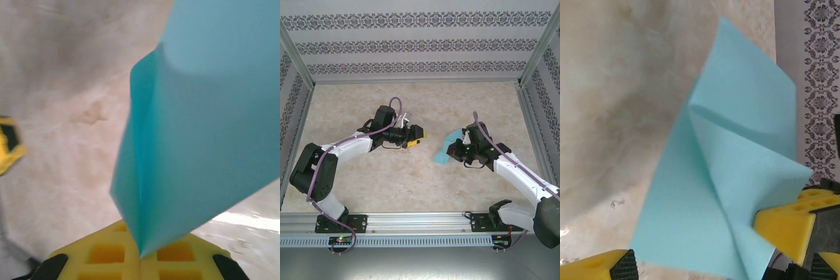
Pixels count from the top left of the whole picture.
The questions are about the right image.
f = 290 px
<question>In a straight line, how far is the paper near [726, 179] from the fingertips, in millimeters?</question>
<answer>91</answer>
